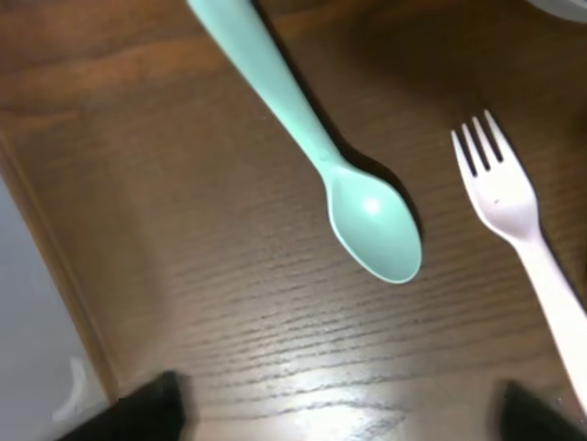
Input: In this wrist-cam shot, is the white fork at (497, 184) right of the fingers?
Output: Yes
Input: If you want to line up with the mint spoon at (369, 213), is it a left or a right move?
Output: Right.
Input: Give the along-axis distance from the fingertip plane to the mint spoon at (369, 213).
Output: That'd be 11.3 cm.
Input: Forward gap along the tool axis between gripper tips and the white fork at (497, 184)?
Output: Roughly 11.6 cm ahead of the tips.
